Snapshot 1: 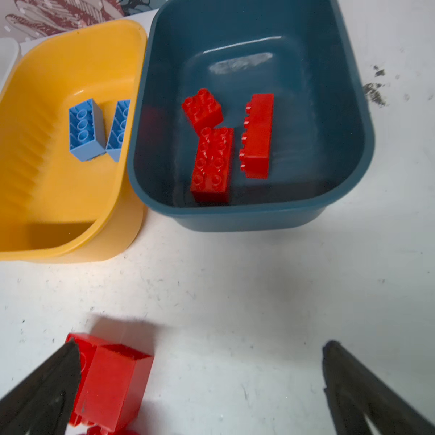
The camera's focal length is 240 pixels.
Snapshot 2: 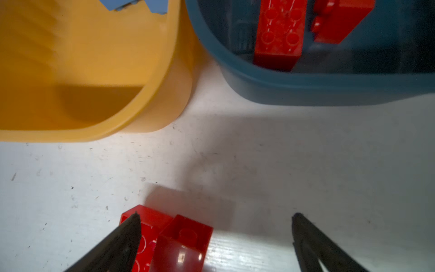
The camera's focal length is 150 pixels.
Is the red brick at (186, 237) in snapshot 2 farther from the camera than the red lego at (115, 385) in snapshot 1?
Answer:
nope
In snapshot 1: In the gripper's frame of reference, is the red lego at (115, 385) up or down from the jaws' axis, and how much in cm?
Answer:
down: 7.7 cm
